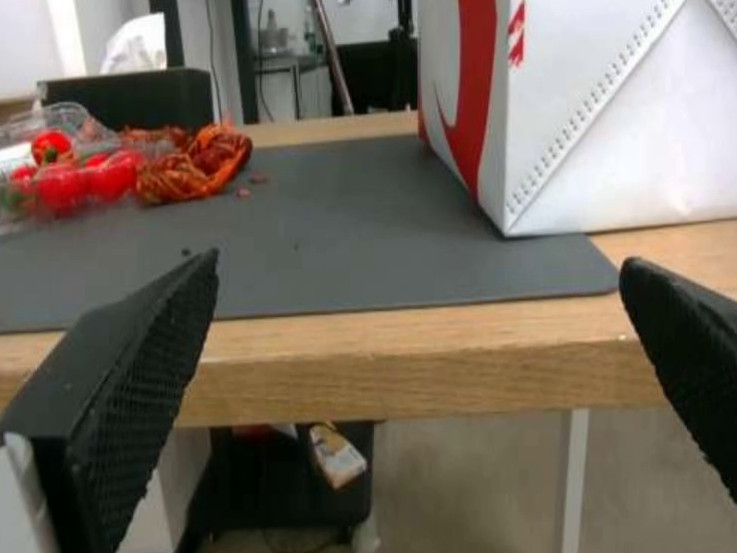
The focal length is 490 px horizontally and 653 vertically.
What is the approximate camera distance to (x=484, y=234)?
0.870 ft

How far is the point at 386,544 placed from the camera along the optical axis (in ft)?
3.827

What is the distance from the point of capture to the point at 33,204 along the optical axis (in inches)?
14.06

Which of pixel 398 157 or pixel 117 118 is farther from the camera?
pixel 117 118

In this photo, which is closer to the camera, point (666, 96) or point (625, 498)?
point (666, 96)

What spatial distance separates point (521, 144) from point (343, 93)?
260.5 cm

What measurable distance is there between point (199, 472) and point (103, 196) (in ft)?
3.291

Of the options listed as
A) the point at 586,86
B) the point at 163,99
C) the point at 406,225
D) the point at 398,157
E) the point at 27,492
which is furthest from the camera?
the point at 163,99

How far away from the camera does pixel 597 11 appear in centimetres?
23.0

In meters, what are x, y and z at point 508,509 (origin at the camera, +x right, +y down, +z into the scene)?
(0.353, 0.437, 1.226)

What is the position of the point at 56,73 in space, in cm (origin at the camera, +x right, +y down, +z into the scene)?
(-51.7, -25.2, 79.0)

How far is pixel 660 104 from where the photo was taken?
24.2 cm

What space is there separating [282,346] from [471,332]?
7.2cm

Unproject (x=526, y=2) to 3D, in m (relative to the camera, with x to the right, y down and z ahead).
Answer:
(0.076, -0.099, 0.226)

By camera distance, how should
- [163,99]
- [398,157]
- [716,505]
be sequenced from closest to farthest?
[398,157] < [163,99] < [716,505]

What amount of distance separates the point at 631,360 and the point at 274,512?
113.5 cm

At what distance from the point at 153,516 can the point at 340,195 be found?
0.985 metres

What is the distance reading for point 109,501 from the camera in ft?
0.250

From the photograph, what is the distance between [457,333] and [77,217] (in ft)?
1.085

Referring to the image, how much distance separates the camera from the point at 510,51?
0.231m

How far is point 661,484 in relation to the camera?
3.977ft

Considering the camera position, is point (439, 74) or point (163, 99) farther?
point (163, 99)

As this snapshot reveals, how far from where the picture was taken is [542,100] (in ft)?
0.780
